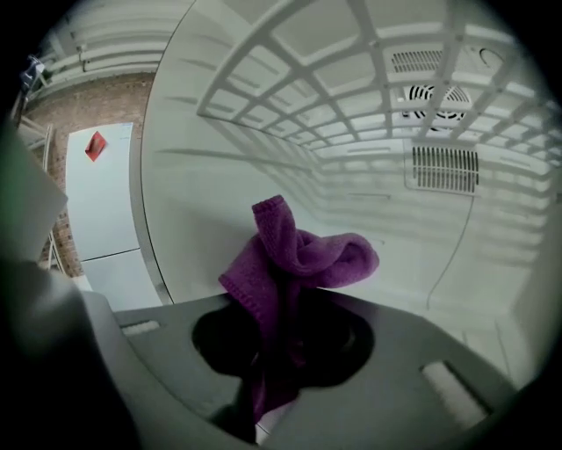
Input: Is the spot at pixel (x=317, y=227) further away from the camera than the spot at pixel (x=273, y=301)? (yes/no)
Output: yes
Input: Am I right that the spot at pixel (x=297, y=187) is closer to the camera than the spot at pixel (x=264, y=134), or not? (yes/no)
Output: no
Input: Let me know whether the spot at pixel (x=223, y=139) is farther from the camera than 4 centimeters. (yes/no)
Output: yes
Input: What's the distance between the spot at pixel (x=243, y=292) and the spot at pixel (x=273, y=301)?
Output: I get 2.2 centimeters.
Input: Depth to the spot at pixel (x=243, y=292), please.
Output: About 7.0 centimeters from the camera.
Input: Using depth, how far is the spot at pixel (x=305, y=148) from the spot at pixel (x=317, y=227)?
Output: Roughly 11.7 centimeters in a straight line.
